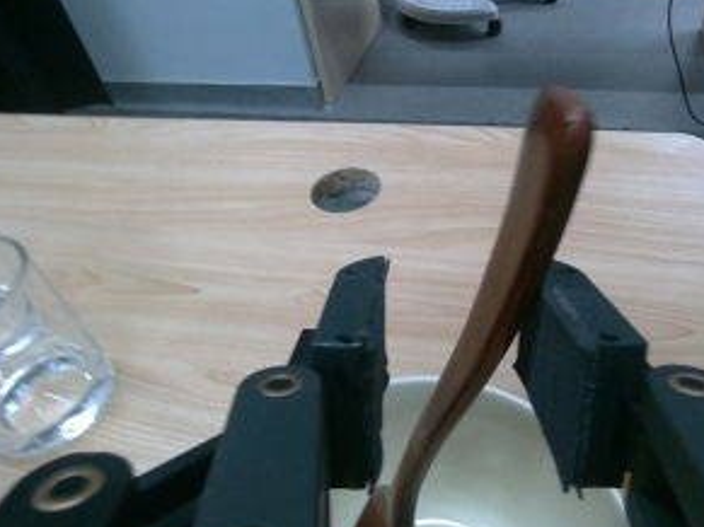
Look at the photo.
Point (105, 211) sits 404 mm from the camera.
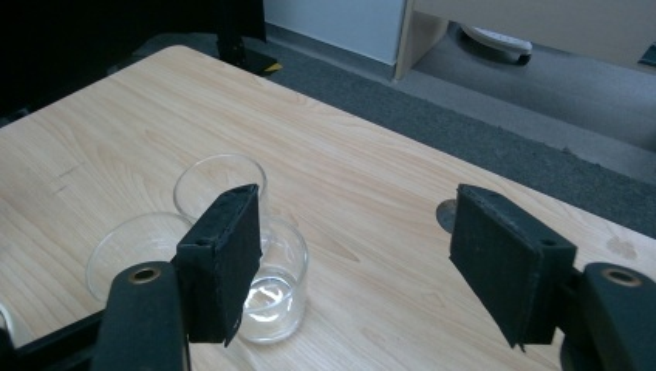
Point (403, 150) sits 419 mm from the camera.
